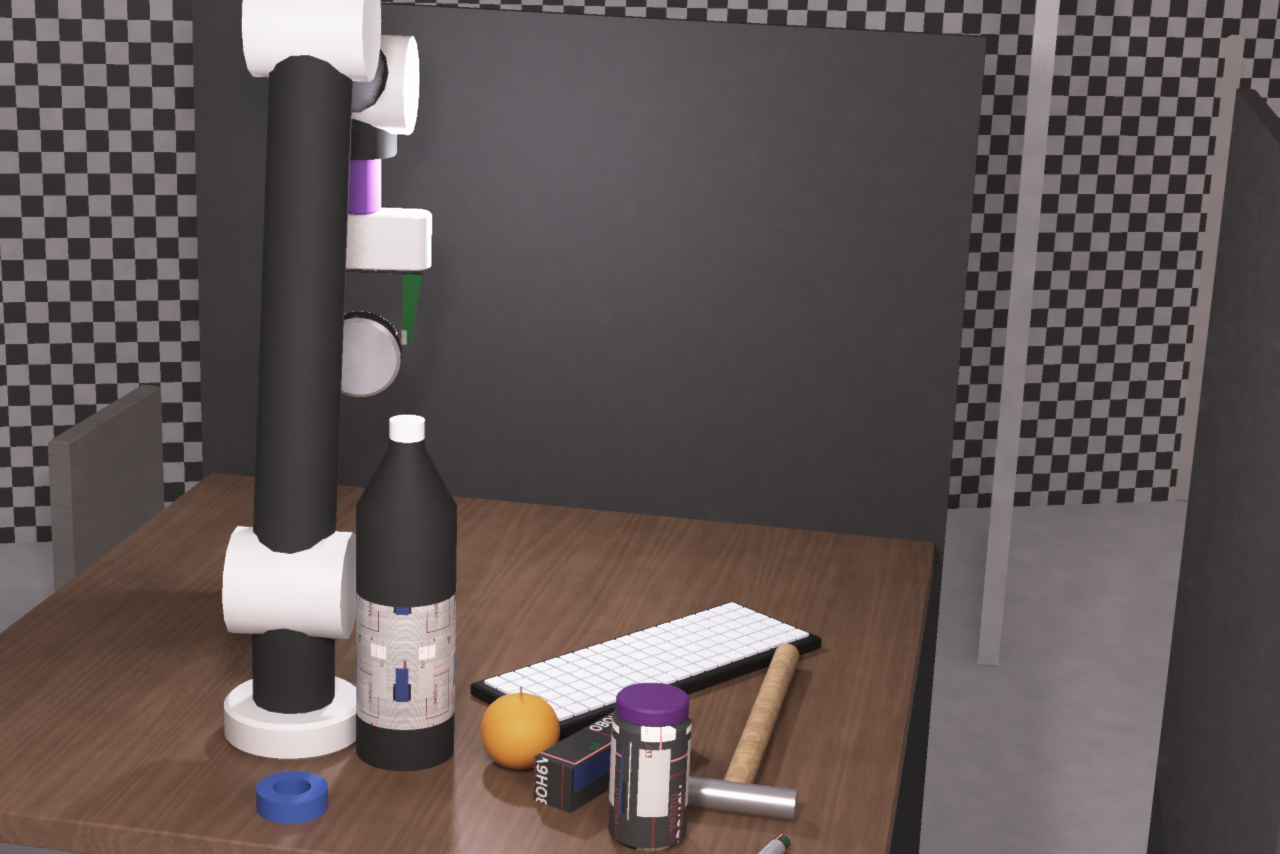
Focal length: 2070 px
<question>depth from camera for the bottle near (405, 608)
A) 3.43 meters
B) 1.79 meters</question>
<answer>B</answer>
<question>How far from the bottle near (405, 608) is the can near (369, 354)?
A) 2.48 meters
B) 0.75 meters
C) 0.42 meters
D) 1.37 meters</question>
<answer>C</answer>
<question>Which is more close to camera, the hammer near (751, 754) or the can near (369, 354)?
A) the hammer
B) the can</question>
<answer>A</answer>
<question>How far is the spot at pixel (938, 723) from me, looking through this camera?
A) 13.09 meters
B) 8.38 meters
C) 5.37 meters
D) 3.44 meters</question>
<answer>D</answer>
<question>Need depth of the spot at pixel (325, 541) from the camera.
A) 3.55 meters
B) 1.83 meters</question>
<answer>B</answer>
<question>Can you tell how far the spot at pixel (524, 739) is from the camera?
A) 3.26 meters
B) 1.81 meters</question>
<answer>B</answer>
